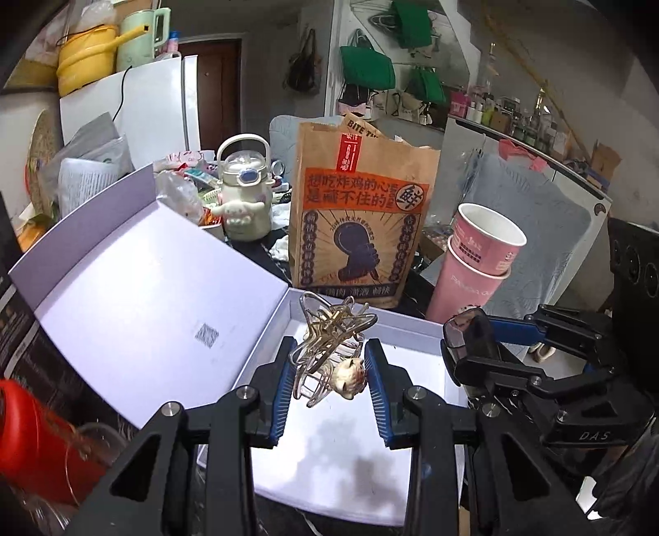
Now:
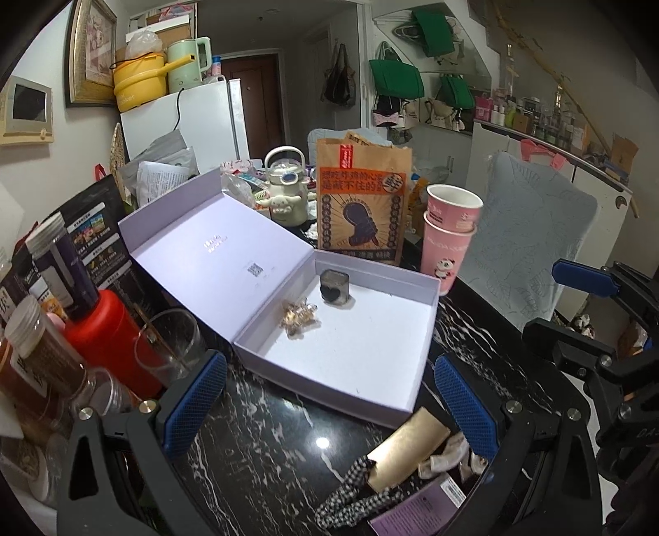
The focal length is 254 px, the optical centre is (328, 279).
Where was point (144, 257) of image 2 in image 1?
[51, 318]
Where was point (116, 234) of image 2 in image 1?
[12, 286]
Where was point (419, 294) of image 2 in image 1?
[432, 346]
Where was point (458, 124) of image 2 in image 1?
[426, 118]
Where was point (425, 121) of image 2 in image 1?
[391, 114]
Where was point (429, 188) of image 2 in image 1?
[461, 208]
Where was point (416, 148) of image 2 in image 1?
hidden
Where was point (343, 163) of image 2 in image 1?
[343, 162]
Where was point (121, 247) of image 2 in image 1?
[21, 304]
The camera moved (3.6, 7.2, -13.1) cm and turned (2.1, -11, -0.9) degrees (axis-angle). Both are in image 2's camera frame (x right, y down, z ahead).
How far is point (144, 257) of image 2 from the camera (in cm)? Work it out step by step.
Match in image 1: (51, 318)
Lens distortion: too large to triangulate
Estimated depth: about 30.4 cm
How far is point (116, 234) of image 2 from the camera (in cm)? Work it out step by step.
Match in image 1: (12, 286)
Lens distortion: too large to triangulate
Estimated depth: about 27.2 cm
